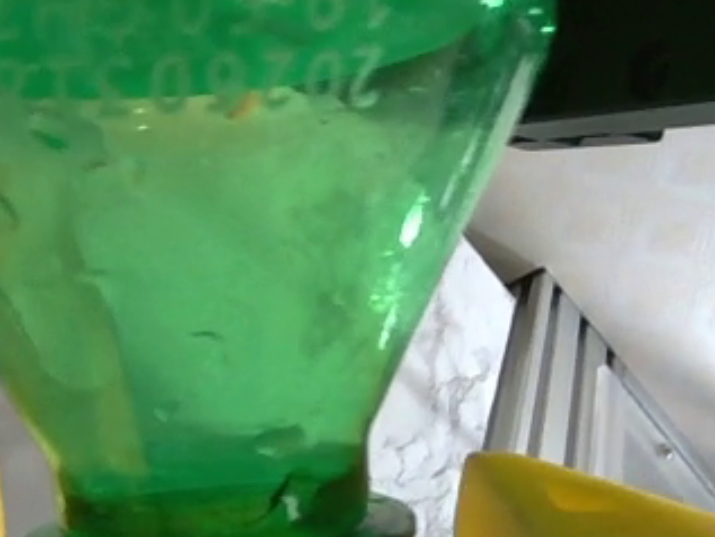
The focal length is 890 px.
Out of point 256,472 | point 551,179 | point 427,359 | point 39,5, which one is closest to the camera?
point 39,5

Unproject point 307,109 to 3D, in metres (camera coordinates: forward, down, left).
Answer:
(0.062, -0.011, 0.004)

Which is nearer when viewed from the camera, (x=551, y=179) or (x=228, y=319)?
(x=228, y=319)

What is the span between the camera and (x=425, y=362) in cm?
44.1

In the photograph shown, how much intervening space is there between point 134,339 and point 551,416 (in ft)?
1.557

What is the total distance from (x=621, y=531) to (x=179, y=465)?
0.037m

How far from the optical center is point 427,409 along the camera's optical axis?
16.70 inches

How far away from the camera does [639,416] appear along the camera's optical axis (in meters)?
0.612

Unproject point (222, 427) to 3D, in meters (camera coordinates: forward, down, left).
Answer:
(0.071, 0.013, 0.011)

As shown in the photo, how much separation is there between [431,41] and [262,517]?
0.042 m

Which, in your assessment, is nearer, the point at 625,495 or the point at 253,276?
the point at 253,276

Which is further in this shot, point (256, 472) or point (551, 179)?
point (551, 179)

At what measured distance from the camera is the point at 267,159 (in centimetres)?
6.3

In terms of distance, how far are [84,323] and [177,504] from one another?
0.019 meters

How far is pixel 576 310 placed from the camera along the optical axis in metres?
0.613

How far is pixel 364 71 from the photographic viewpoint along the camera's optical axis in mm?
63

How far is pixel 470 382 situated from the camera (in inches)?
18.32

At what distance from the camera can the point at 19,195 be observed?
0.060 m

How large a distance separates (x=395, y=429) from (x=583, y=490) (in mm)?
314

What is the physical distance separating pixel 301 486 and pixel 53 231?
0.103 ft

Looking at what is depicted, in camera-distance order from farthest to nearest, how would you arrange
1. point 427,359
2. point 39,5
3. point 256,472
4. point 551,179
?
point 551,179, point 427,359, point 256,472, point 39,5

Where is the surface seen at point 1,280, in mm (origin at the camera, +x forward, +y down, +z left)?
(64, 1, 27)

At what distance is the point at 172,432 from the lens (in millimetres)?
71
